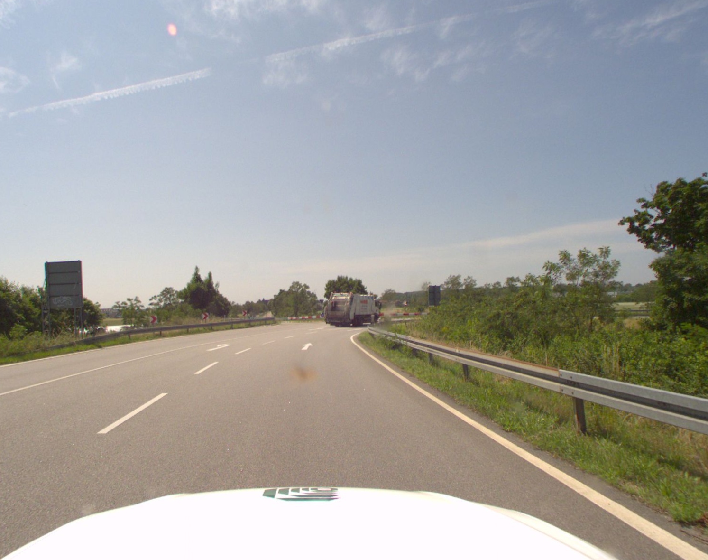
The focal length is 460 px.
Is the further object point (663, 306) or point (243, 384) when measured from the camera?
point (663, 306)

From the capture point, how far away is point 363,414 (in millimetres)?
6950

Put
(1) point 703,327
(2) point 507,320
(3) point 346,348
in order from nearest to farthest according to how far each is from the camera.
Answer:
(1) point 703,327 < (2) point 507,320 < (3) point 346,348

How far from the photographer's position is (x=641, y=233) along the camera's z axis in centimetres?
4251

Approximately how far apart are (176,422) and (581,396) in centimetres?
525

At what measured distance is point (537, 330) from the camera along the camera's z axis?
16040 mm

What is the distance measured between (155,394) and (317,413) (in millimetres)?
3597

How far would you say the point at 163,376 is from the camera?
429 inches

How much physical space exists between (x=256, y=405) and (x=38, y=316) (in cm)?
4618

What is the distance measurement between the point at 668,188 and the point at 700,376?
37.8m

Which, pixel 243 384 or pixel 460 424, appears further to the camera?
pixel 243 384

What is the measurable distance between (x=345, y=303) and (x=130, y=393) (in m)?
39.9

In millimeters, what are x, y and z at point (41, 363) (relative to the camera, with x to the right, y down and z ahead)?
(-10930, 2846, 14511)

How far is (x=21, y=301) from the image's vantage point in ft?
125

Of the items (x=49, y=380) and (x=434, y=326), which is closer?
(x=49, y=380)

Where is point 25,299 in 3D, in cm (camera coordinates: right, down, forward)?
(-3107, 176, 3951)

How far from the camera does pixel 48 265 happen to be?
22.3m

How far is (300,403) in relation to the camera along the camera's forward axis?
7.74 meters

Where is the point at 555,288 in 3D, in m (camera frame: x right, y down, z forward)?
(7.36, 0.41, 18.49)

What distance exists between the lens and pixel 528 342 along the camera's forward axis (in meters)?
16.8

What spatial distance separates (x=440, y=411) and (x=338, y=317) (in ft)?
134

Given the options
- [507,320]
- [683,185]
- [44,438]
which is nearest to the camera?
[44,438]

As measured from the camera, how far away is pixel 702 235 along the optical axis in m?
44.5
